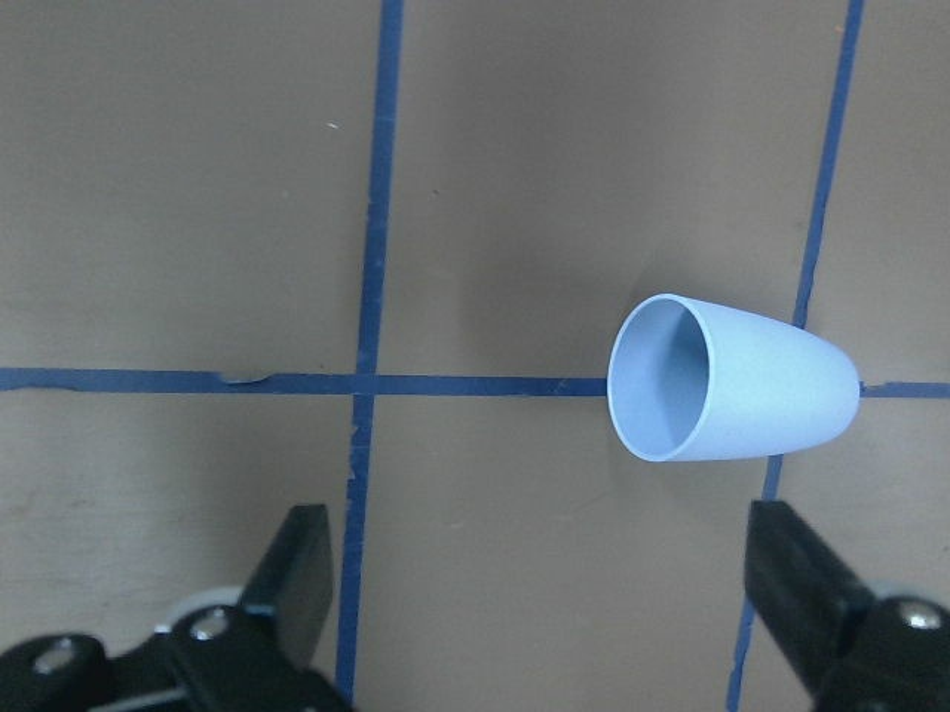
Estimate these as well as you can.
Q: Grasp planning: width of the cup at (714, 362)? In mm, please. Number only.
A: 67
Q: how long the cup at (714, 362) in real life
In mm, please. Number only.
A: 119
